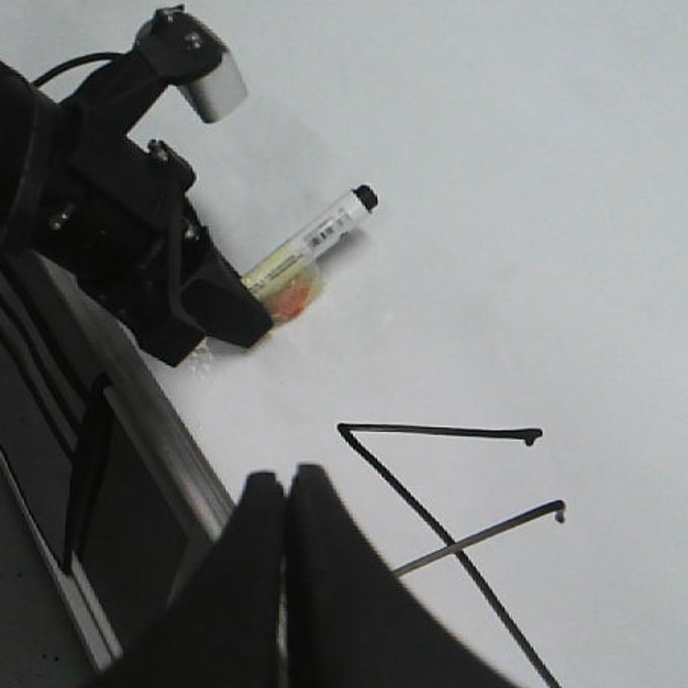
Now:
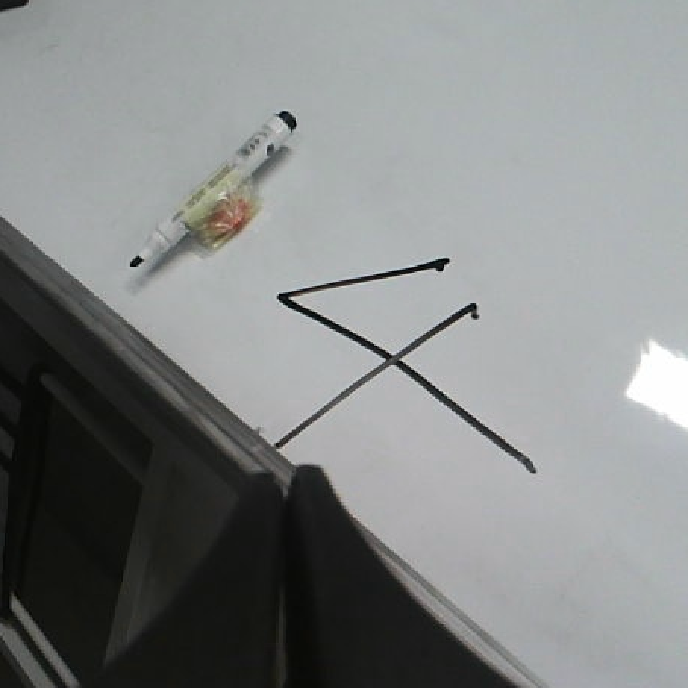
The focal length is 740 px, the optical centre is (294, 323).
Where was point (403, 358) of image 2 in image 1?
[467, 549]
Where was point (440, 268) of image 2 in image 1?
[529, 442]
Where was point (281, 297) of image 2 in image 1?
[341, 428]
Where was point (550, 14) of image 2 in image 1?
out of view
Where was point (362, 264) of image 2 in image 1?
[439, 409]
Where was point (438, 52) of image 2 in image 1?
[581, 130]
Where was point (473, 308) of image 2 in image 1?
[559, 507]
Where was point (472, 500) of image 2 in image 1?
out of view
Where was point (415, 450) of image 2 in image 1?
hidden
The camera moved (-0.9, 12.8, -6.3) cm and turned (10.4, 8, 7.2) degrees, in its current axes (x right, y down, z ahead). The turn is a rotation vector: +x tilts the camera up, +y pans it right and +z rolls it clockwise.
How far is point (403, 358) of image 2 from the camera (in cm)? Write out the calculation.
Match in image 1: (467, 549)
Lens distortion: small
With the camera's turn undone = (467, 549) rotated by (-10.4, -8, -7.2) degrees = (406, 679)
Shift in y = 679 - 358 = 321 px
Pixels from centre = 679 - 323 = 356 px
Depth = (focal length * move down - pixels from centre * move ahead) / shift = (740 * 12.8 - 356 * (-6.3)) / 321 = (9472 - (-2242.8)) / 321 = 11714.8 / 321 = 36.5 cm
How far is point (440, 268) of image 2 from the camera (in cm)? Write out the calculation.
Match in image 1: (529, 442)
Lens distortion: small
With the camera's turn undone = (529, 442) rotated by (-10.4, -8, -7.2) degrees = (448, 554)
Shift in y = 554 - 268 = 286 px
Pixels from centre = 554 - 323 = 231 px
Depth = (focal length * move down - pixels from centre * move ahead) / shift = (740 * 12.8 - 231 * (-6.3)) / 286 = (9472 - (-1455.3)) / 286 = 10927.3 / 286 = 38.2 cm
